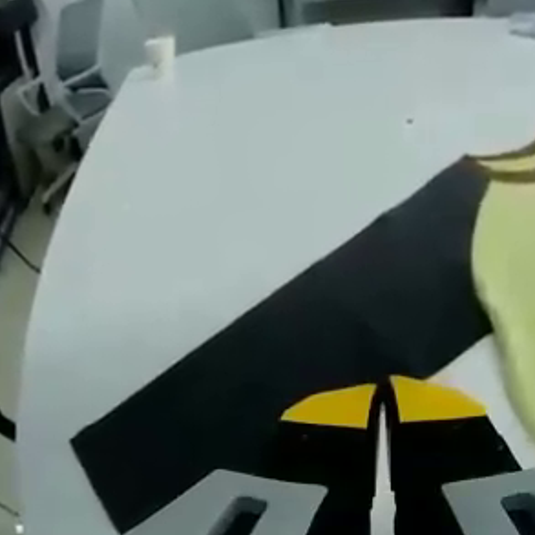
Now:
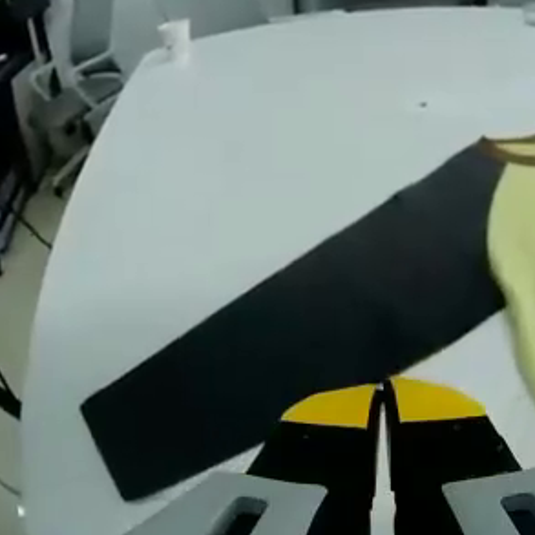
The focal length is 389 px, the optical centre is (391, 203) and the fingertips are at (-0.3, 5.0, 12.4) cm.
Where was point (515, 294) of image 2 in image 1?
[501, 317]
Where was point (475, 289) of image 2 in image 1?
[461, 313]
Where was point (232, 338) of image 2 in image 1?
[223, 368]
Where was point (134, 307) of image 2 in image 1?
[125, 329]
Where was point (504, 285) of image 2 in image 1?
[490, 308]
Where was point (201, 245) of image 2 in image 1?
[190, 271]
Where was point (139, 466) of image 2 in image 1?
[134, 495]
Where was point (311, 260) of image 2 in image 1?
[298, 286]
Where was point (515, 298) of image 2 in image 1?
[501, 321]
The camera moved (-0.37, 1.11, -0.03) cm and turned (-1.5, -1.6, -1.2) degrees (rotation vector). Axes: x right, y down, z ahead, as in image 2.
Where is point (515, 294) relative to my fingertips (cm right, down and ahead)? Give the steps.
Same point in image 1: (501, 317)
Lens distortion: too large to triangulate
Estimated depth ≈ 26.6 cm
Right of the camera ≈ 9.0 cm
Down from the camera ≈ 6.6 cm
Offset = (right, down, depth) - fingertips = (9.0, 6.6, 26.6) - (-0.3, 5.0, 12.4) = (9.3, 1.6, 14.2) cm
Is that point where the fingertips would close? no
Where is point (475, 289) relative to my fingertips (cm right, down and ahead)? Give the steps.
Same point in image 1: (461, 313)
Lens distortion: too large to triangulate
Estimated depth ≈ 28.0 cm
Right of the camera ≈ 6.3 cm
Down from the camera ≈ 6.4 cm
Offset = (right, down, depth) - fingertips = (6.3, 6.4, 28.0) - (-0.3, 5.0, 12.4) = (6.6, 1.4, 15.6) cm
Is that point where the fingertips would close? no
